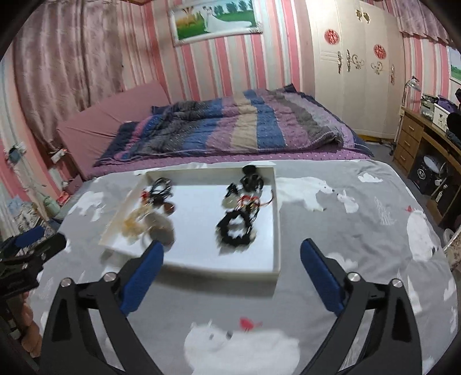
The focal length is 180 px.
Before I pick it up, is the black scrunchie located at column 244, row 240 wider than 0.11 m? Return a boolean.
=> false
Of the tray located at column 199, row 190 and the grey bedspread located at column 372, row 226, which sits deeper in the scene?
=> the tray
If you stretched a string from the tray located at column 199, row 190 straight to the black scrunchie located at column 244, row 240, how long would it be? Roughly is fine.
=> around 7 in
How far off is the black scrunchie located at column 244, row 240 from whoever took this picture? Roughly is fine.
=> around 11 in
